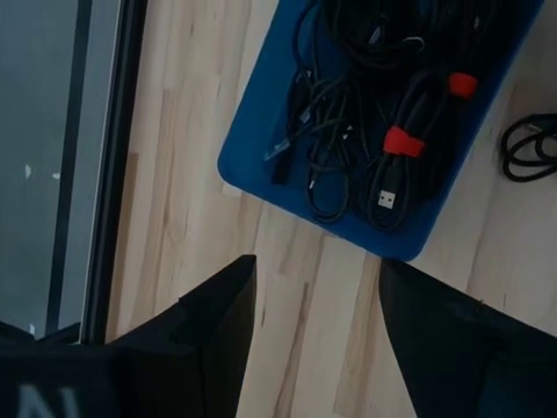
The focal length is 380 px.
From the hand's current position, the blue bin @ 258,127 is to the left.
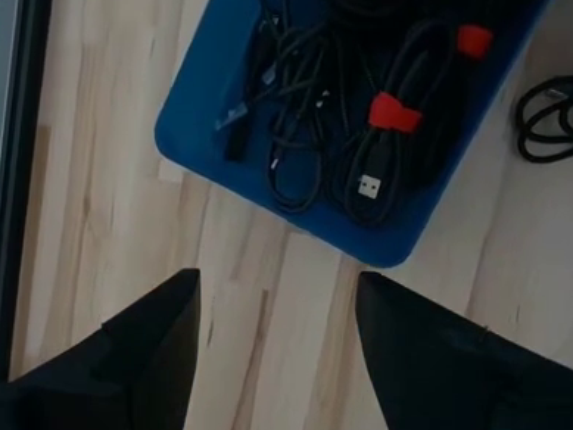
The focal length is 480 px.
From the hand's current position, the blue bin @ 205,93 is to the left.
